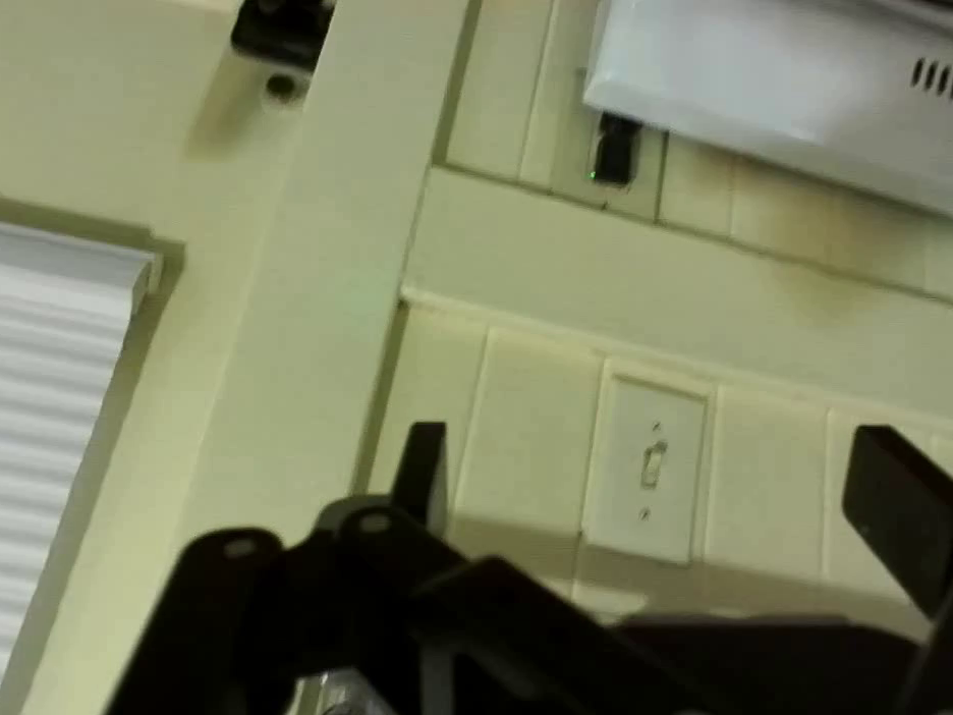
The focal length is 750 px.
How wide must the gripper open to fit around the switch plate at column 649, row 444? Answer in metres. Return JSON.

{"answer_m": 0.075}

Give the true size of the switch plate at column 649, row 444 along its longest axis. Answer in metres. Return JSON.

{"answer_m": 0.120}

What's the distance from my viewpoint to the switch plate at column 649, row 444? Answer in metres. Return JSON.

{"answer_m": 0.499}

